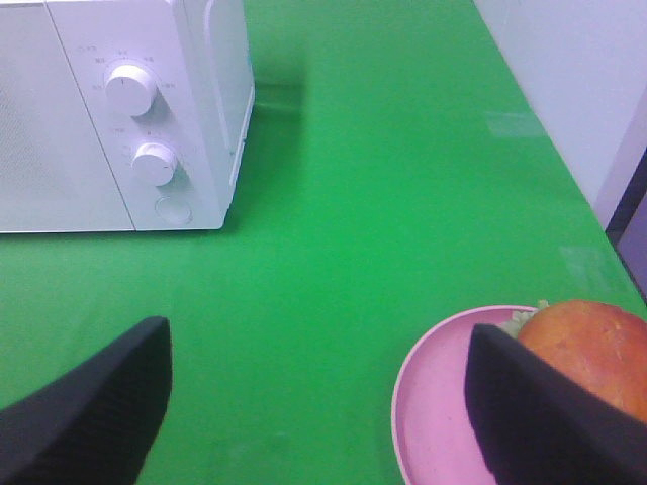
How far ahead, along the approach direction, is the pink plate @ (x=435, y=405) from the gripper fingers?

Approx. 21.3 cm.

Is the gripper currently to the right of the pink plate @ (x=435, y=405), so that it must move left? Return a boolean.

False

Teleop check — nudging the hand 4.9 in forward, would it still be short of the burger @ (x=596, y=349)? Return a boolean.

True

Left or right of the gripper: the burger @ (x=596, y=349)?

Right.

